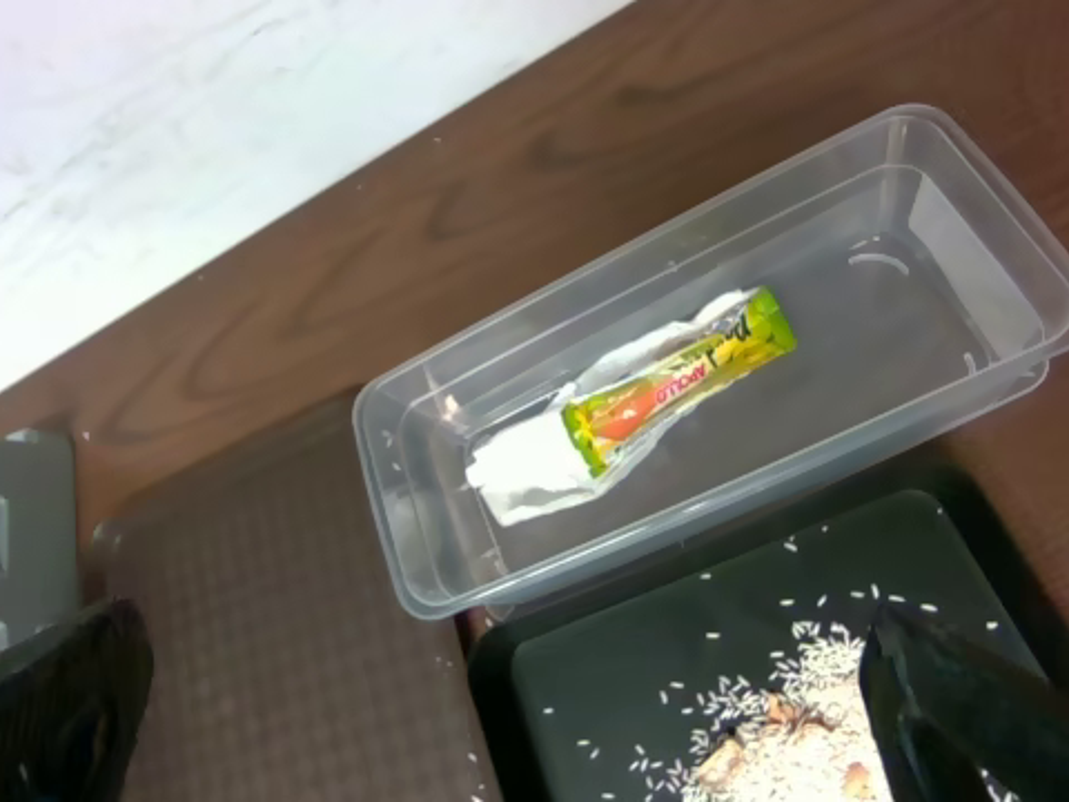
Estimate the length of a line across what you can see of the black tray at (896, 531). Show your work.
Physical span ≈ 29.6 cm
Opposite edges: (470, 683), (1032, 576)
Span in the image = √((1032 - 470)² + (683 - 576)²) = 572 px
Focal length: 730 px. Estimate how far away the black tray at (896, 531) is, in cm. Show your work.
Depth = focal length × physical span / span in the image = 730 × 29.6 / 572 = 37.8 cm
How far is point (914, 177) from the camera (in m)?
0.35
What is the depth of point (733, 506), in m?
0.38
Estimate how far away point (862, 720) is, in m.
0.35
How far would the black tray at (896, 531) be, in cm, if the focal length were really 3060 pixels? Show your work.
Depth = focal length × physical span / span in the image = 3060 × 29.6 / 572 = 158.3 cm
